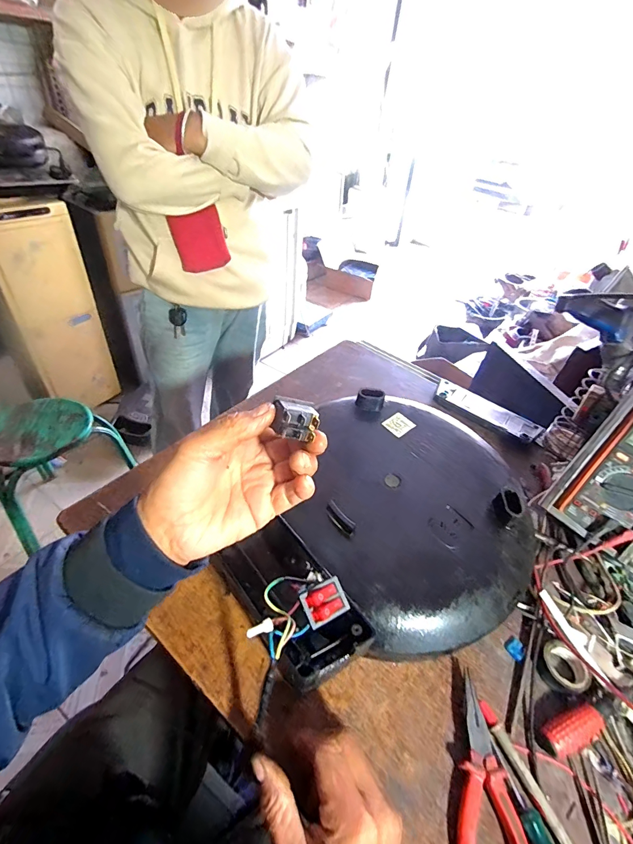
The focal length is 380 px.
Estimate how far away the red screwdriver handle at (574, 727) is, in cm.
33.4
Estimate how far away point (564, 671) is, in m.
0.358
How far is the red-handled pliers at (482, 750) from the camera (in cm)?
30.4
